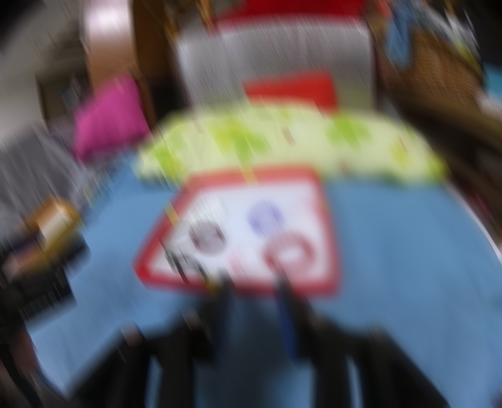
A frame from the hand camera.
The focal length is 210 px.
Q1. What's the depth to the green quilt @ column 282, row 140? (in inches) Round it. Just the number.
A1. 17

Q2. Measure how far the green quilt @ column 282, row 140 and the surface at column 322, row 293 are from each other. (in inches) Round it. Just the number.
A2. 13

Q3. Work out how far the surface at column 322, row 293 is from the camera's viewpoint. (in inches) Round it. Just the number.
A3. 8

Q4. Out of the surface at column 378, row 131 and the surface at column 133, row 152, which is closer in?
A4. surface at column 378, row 131

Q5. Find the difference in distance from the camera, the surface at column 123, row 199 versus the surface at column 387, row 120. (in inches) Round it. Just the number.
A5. 4

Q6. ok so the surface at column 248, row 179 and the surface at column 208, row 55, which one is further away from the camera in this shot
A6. surface at column 208, row 55

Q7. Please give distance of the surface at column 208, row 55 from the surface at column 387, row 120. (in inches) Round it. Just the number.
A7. 35

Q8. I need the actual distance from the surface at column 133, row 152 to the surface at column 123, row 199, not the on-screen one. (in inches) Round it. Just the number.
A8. 11

